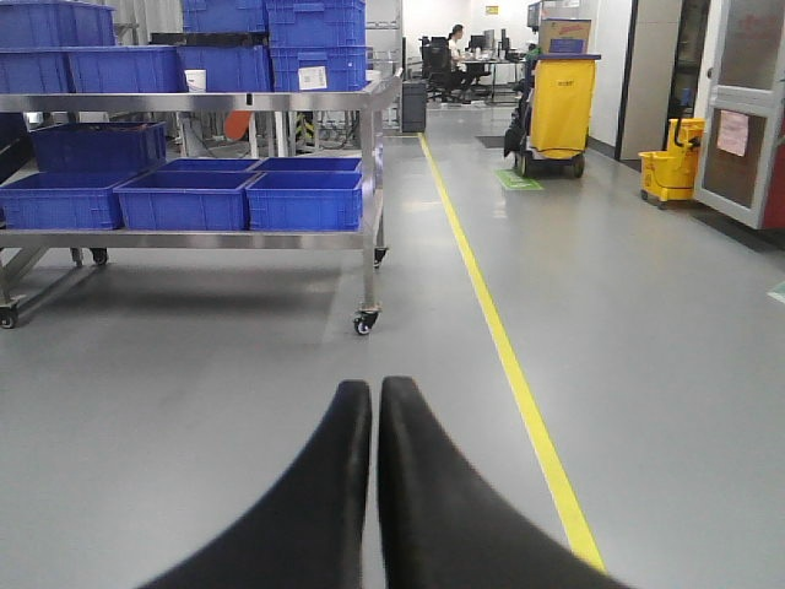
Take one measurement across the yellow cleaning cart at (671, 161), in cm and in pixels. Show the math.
Actual span ~ 38.9 cm
Opposite edges: (640, 156), (697, 166)
Span in the image = sqrt((697 - 640)**2 + (166 - 156)**2) = 58 px
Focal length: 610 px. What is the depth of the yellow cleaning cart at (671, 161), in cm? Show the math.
Depth = focal length * actual span / span in the image = 610 * 38.9 / 58 = 409.1 cm
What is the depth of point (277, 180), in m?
2.438
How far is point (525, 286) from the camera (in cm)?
270.3
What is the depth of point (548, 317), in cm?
241.1
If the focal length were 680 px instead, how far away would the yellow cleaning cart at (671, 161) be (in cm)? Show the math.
Depth = focal length * actual span / span in the image = 680 * 38.9 / 58 = 456.1 cm
